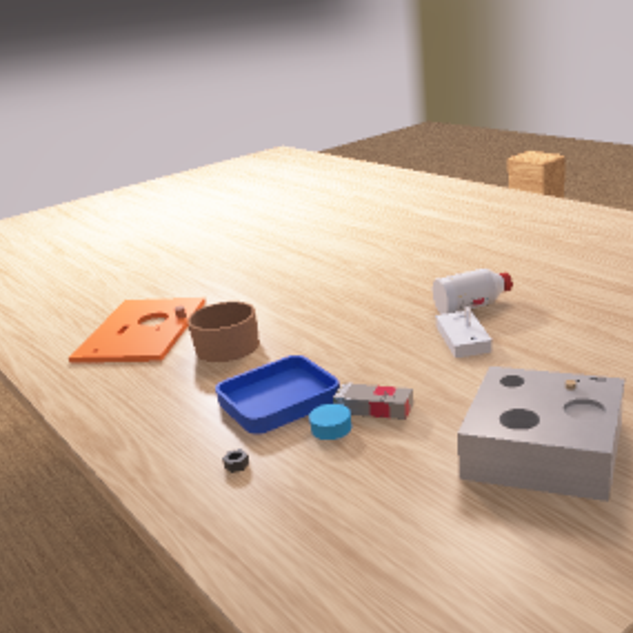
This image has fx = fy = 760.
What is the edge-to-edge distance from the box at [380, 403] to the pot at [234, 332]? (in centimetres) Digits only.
21
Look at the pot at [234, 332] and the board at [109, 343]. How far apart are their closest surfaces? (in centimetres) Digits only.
4
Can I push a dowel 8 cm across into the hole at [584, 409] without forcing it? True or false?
False
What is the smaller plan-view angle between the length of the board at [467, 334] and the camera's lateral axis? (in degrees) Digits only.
84
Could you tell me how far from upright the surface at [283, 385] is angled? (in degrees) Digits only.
89
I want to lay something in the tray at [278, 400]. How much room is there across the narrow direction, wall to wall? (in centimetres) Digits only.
11
